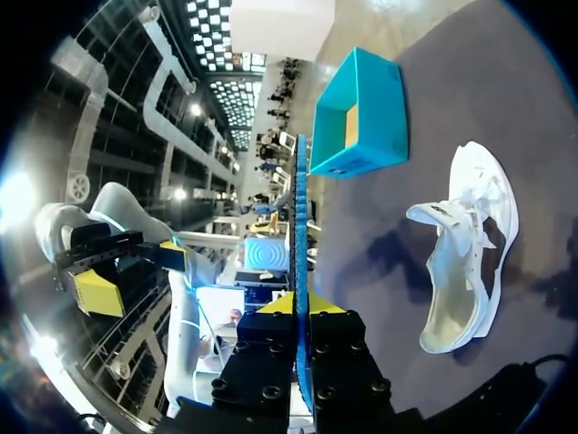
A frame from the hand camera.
Say whether the box at (358,111) is located less than 0.2 m from the camera that shot this.
1) No
2) Yes
1
the camera and point (288,143) less than 1.8 m apart?
1) Yes
2) No
2
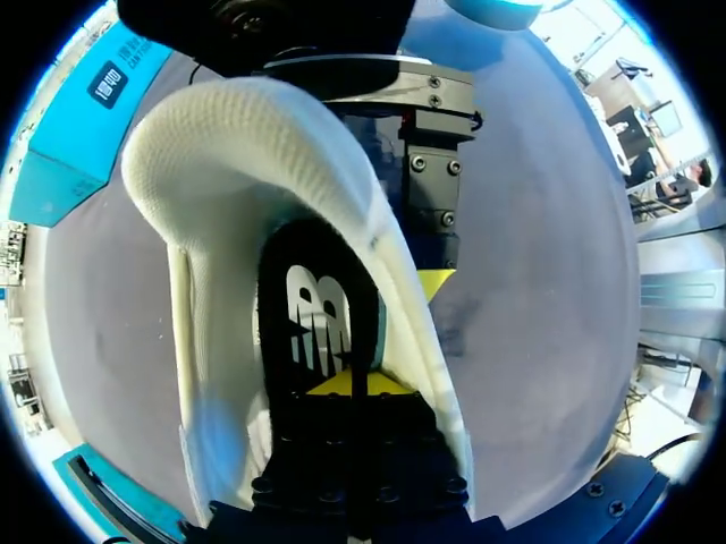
Say whether point (394,73) is located less than 0.1 m from the camera that shot this.
1) No
2) Yes
2
the camera and point (289,278) less than 0.075 m apart?
1) No
2) Yes
1
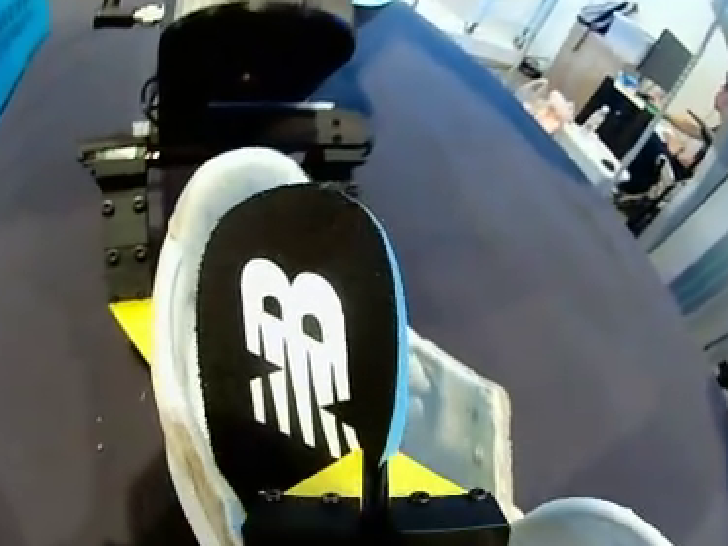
Say whether point (521,75) is located less than 4 m from the camera that shot this.
1) No
2) Yes
2
the camera and point (672,312) less than 0.8 m apart?
1) No
2) Yes
2
